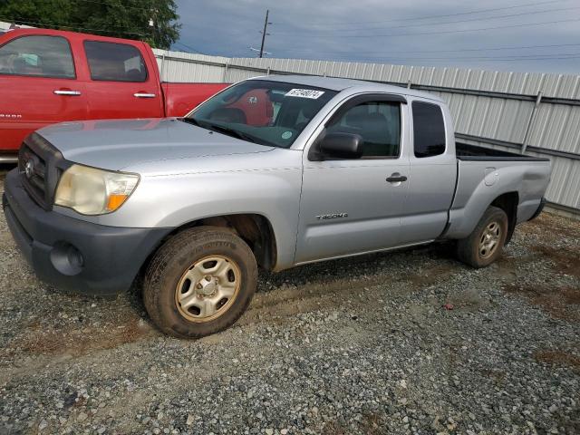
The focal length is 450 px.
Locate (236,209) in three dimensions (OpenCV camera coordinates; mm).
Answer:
(-341, -50, 2875)

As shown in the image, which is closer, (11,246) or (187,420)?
(187,420)

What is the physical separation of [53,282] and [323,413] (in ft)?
5.80

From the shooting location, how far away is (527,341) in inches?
145

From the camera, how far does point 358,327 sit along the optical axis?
3.53 meters

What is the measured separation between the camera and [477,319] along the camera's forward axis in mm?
3953

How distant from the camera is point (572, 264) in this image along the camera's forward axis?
6016 millimetres

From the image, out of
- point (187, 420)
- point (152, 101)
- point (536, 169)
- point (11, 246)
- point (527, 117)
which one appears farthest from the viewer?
point (527, 117)

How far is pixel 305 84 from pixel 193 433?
9.16ft

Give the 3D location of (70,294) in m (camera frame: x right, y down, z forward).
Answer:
(-1.66, 0.59, 3.38)

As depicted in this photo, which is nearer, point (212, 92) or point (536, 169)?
point (536, 169)

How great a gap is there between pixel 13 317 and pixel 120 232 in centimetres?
120

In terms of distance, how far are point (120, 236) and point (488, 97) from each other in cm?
925

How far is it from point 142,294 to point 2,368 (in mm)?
853

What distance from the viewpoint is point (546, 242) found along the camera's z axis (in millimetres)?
6902

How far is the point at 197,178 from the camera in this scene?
2.69 meters

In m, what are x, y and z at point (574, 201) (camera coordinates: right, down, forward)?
(5.53, -0.31, 8.70)

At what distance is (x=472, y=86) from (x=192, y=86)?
257 inches

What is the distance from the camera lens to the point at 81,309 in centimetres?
324

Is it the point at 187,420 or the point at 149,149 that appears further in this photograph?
the point at 149,149

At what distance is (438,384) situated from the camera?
2934mm

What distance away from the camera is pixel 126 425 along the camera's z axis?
2.27m

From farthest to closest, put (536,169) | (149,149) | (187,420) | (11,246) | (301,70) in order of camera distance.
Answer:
(301,70), (536,169), (11,246), (149,149), (187,420)
